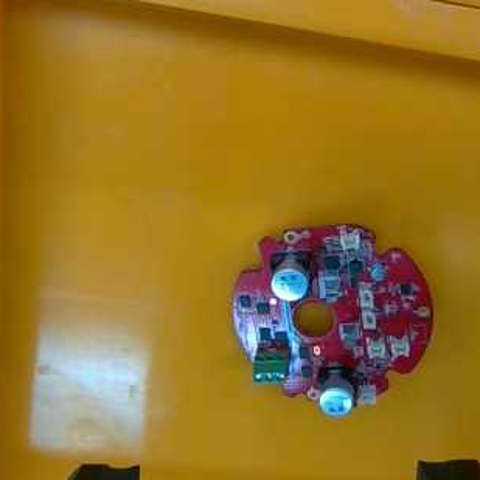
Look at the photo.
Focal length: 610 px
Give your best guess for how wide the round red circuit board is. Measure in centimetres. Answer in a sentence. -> The width across the round red circuit board works out to 9.3 cm.
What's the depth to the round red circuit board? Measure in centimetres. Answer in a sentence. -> The estimated depth of the round red circuit board from the camera is 27.9 cm.
